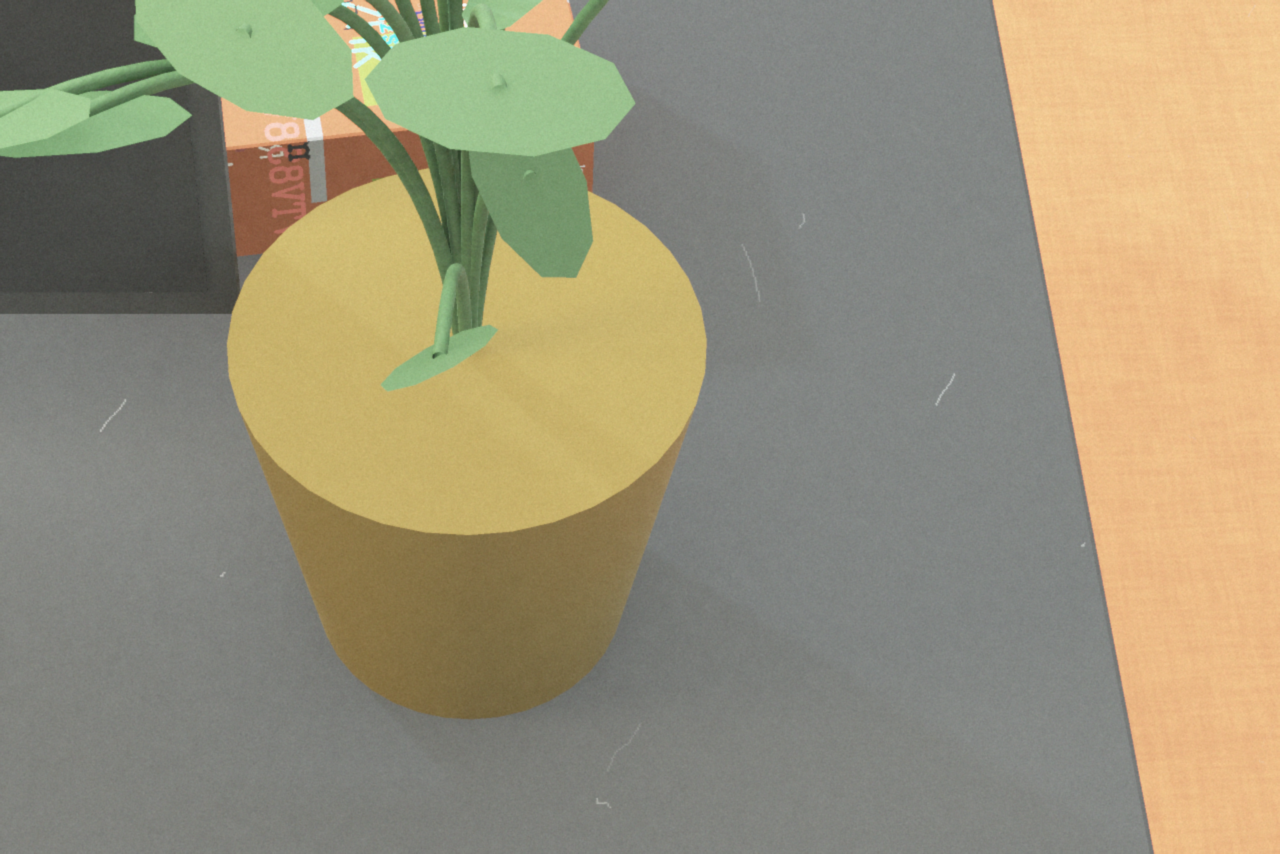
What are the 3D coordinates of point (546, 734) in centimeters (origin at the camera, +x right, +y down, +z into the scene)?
(-3.0, 9.8, 103.0)

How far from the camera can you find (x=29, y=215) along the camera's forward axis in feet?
3.20

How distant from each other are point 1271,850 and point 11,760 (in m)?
0.91

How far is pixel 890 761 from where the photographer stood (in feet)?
3.37

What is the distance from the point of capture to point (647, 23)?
48.40 inches

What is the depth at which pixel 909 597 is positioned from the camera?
106.8cm

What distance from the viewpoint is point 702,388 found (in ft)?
3.67

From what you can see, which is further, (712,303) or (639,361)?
(712,303)

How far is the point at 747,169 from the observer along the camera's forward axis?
3.886 feet

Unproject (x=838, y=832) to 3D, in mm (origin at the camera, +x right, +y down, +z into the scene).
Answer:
(62, 126, 1011)

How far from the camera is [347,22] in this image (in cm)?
83.3

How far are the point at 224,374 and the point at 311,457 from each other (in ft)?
0.62

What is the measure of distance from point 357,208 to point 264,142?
124 millimetres

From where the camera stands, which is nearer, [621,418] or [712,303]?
[621,418]

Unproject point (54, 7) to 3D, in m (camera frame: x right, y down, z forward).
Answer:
(-0.164, -0.117, 0.907)

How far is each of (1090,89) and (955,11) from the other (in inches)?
34.30

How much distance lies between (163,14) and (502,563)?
237 millimetres

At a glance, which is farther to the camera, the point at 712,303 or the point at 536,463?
the point at 712,303

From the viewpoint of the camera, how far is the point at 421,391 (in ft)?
3.12

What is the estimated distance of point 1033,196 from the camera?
203.2 centimetres

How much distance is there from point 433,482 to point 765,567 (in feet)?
0.58
